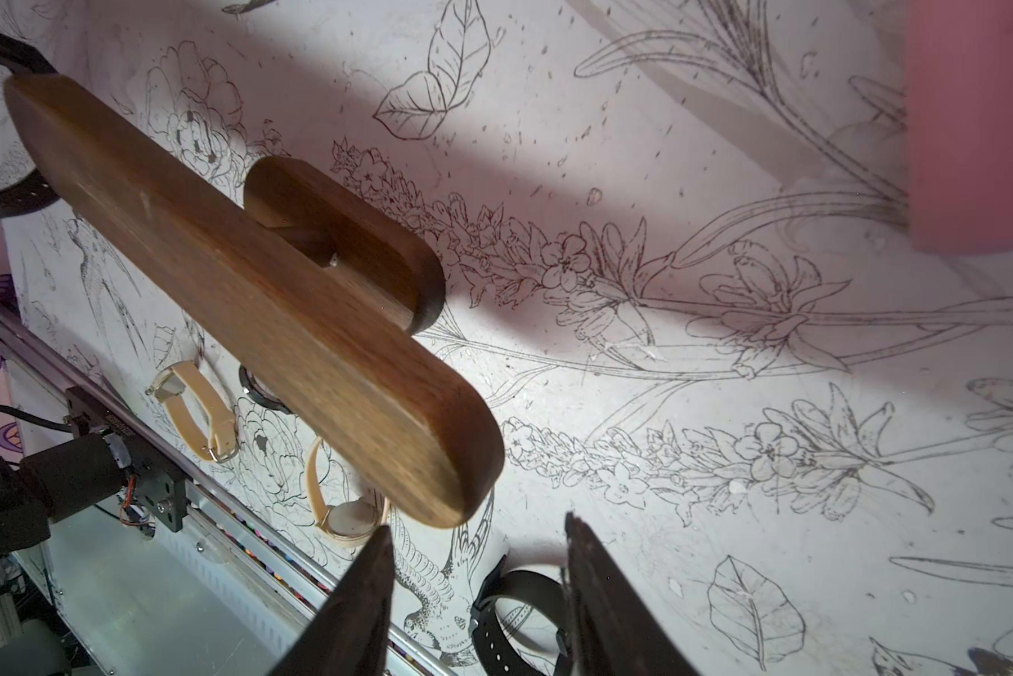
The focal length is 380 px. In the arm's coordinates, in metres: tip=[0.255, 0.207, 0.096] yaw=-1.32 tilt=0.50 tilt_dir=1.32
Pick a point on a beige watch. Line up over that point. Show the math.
Beige watch: pixel (217, 447)
Where the gripper would land: (568, 407)
Offset right in the image: about -0.263 m
Offset up in the image: about -0.077 m
Image right, in the arm's axes = (cos(yaw), sin(yaw)) = (cos(-1.32), sin(-1.32)) = (0.248, -0.969)
Image up, in the arm's axes = (-sin(yaw), cos(yaw)) = (0.969, 0.248)
Move = offset right * image right + offset up * image up = -0.263 * (0.248, -0.969) + (-0.077) * (0.969, 0.248) = (-0.140, 0.236) m
New position = tip + move = (0.255, 0.207) + (-0.140, 0.236) = (0.115, 0.443) m
Length of the move = sqrt((-0.140)^2 + 0.236^2) = 0.274 m
Lined up before the move (within 0.02 m)? 0.274 >= 0.02, so no
